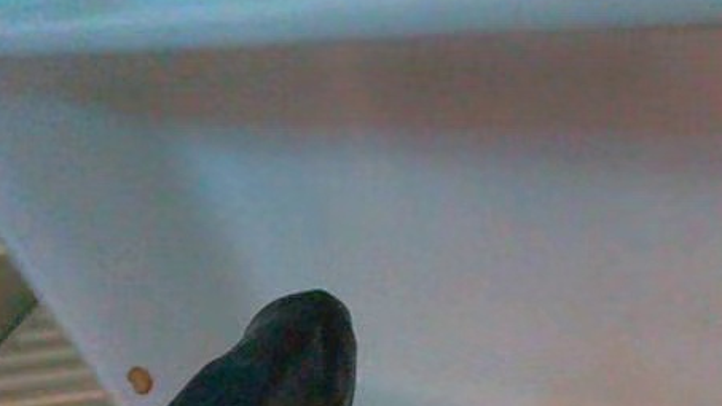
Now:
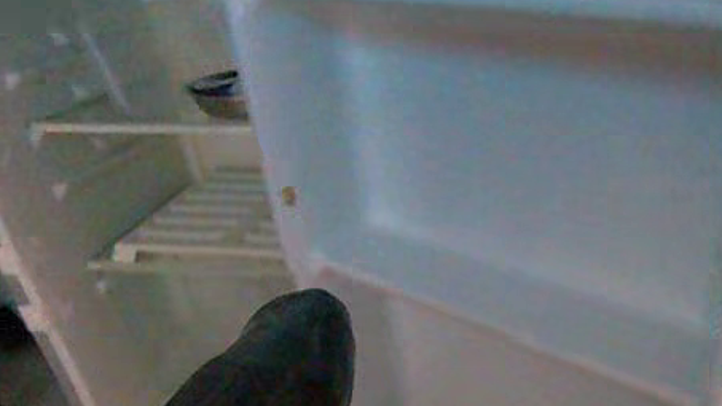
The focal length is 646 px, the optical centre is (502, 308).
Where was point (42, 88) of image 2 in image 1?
out of view
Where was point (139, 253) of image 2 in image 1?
out of view
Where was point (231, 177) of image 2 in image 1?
hidden
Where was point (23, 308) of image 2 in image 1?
out of view
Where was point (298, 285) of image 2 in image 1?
out of view
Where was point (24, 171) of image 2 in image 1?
out of view
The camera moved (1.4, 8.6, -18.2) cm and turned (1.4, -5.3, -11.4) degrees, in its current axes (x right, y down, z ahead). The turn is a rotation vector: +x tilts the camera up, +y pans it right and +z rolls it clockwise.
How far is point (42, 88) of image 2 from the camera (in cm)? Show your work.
Match in image 1: out of view, so can't triangulate
Depth ≈ 71.2 cm
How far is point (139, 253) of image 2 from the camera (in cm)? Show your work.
Match in image 1: out of view, so can't triangulate
Depth ≈ 80.1 cm
